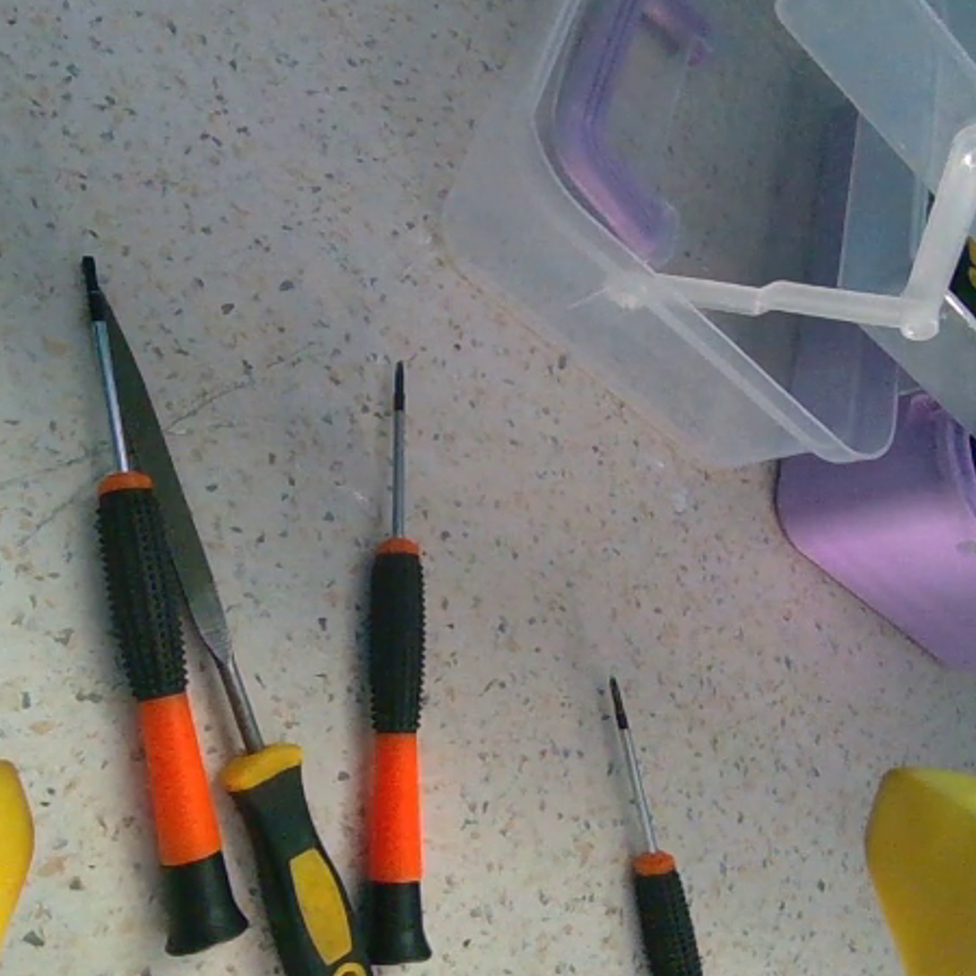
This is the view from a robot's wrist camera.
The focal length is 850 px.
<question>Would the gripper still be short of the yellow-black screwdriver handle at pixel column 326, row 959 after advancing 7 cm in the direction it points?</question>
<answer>No.</answer>
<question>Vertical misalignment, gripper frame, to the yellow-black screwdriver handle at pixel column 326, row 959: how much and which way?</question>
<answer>Down by 8.6 cm.</answer>
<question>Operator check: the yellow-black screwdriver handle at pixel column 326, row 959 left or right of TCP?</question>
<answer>Left.</answer>
